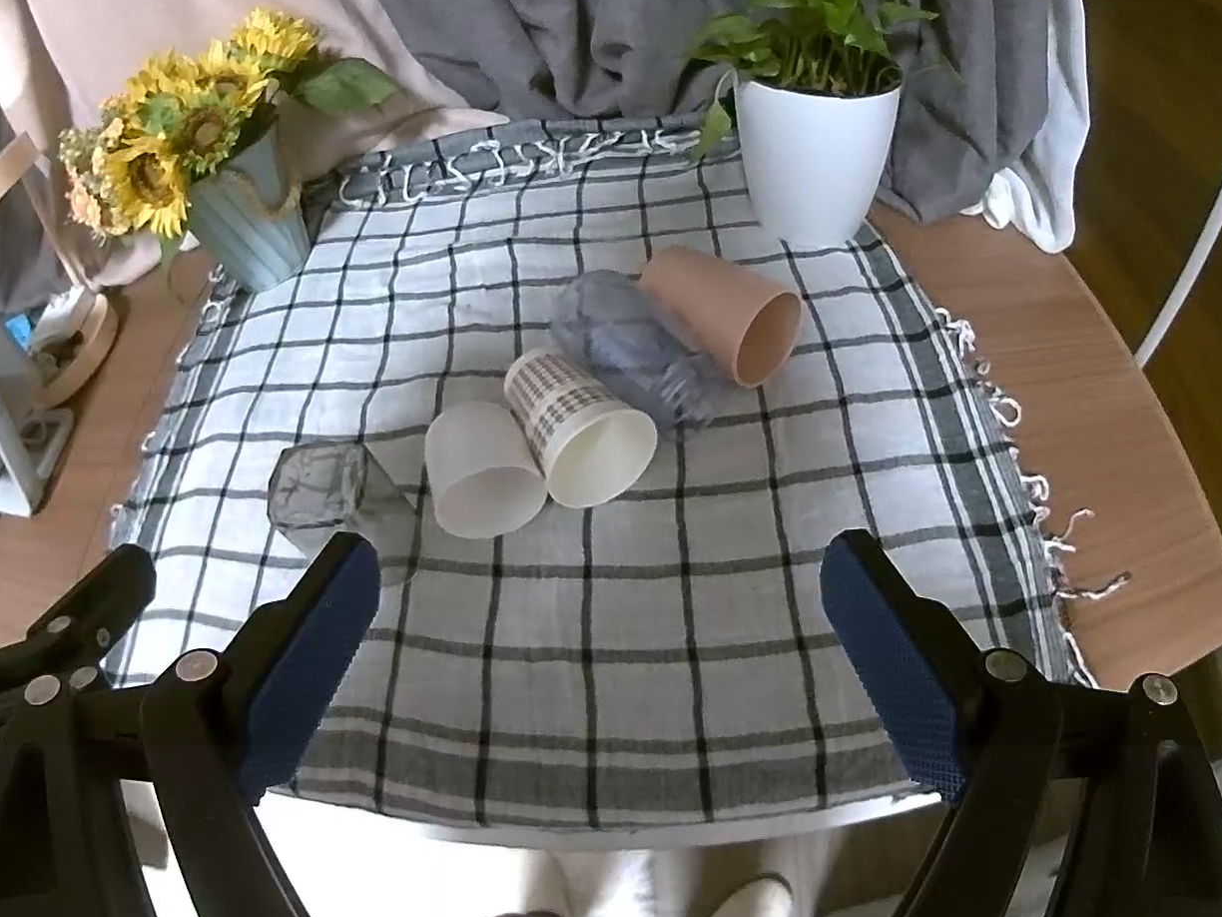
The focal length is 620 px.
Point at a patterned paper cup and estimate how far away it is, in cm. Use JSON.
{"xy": [592, 447], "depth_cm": 34.8}
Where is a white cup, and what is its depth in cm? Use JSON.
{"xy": [487, 486], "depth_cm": 34.0}
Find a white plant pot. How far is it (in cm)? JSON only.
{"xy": [815, 153], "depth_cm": 43.1}
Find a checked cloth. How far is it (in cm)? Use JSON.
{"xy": [631, 662], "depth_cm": 30.8}
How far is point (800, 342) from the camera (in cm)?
44.0
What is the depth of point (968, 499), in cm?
33.4
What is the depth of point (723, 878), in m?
0.727
